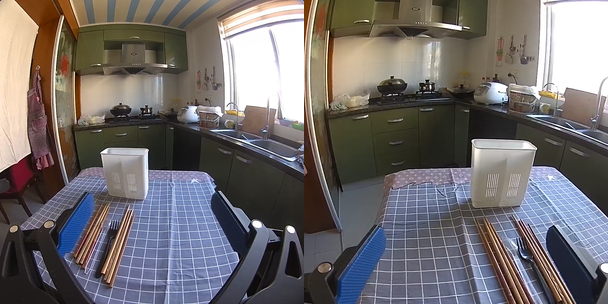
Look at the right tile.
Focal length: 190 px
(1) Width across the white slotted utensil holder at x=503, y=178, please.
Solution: 14 centimeters
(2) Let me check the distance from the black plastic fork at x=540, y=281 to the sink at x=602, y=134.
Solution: 126 centimeters
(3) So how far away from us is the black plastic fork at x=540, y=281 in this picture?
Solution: 28 centimeters
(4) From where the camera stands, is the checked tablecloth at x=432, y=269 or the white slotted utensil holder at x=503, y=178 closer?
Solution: The checked tablecloth
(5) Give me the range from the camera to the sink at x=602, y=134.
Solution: 110 centimeters
